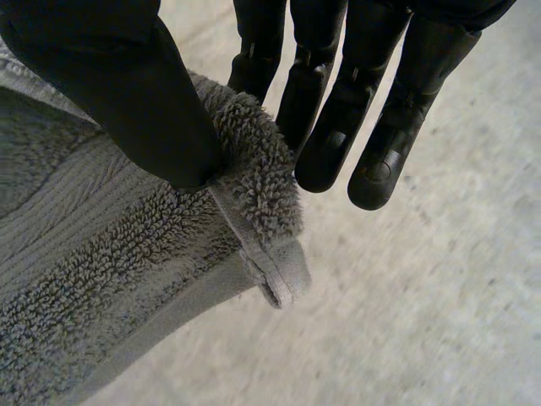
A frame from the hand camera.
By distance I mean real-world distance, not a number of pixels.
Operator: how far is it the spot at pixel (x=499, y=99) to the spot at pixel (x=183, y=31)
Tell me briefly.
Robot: I'd say 68.6 cm.
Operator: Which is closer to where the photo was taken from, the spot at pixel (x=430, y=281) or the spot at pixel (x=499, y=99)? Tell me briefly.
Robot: The spot at pixel (x=430, y=281) sits closer.
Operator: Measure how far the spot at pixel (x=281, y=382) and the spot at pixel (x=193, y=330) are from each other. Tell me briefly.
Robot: approx 15.7 cm
